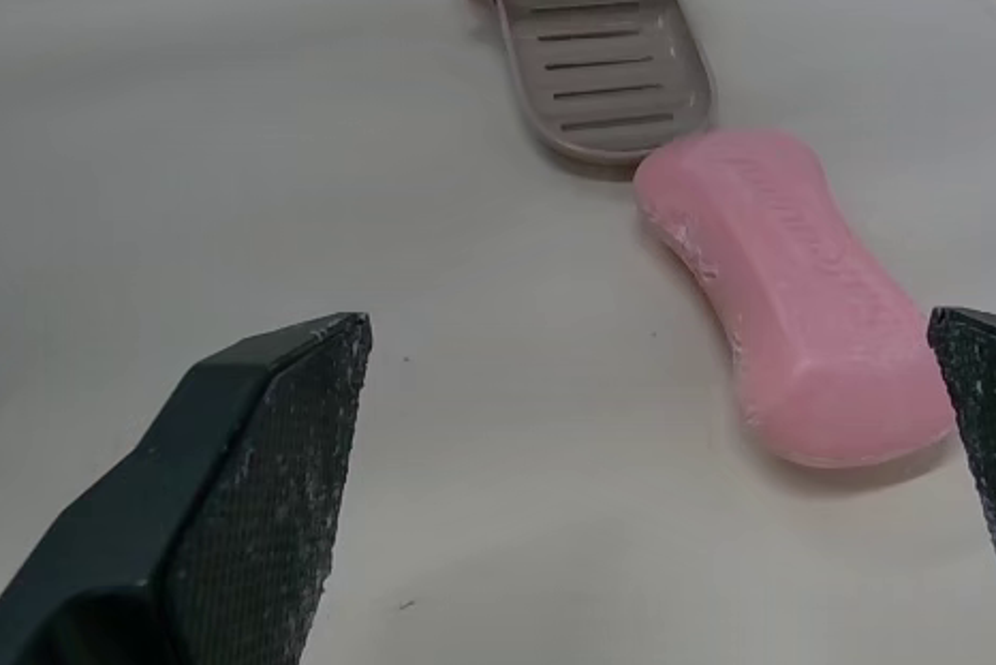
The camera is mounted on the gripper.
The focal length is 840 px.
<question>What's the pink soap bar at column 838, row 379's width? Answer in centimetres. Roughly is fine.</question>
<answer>around 4 cm</answer>
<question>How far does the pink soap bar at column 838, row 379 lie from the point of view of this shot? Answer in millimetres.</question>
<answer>around 164 mm</answer>
